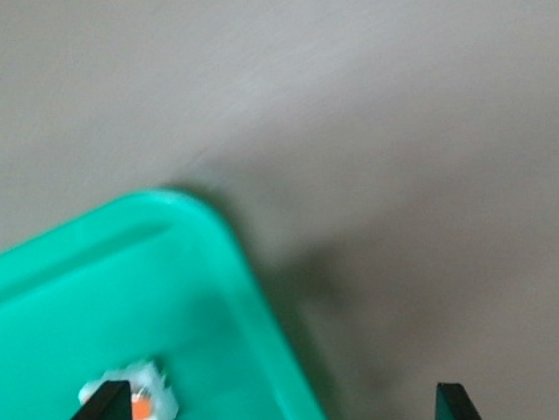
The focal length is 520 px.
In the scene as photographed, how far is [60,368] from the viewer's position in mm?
283

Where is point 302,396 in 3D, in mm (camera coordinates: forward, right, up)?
(246, 11, -88)

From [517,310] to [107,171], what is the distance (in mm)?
220

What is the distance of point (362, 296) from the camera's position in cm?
26.5

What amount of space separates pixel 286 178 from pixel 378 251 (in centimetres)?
5.9

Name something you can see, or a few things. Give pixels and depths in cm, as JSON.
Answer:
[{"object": "green tray", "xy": [8, 340], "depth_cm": 28.1}]

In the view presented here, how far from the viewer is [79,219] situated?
23.9 cm

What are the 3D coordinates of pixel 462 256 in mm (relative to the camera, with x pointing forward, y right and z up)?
(257, 93, -24)

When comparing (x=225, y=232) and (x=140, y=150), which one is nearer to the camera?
(x=225, y=232)

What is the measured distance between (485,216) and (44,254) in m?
0.211

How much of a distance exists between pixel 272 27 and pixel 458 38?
0.289 ft

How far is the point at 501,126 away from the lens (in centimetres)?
24.2

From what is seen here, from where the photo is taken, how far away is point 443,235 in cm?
25.5

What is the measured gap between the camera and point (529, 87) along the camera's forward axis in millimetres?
238

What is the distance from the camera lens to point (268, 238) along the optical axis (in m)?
0.262

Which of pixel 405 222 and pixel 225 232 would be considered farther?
pixel 405 222

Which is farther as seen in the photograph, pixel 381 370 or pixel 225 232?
pixel 381 370

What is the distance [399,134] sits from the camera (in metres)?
0.247
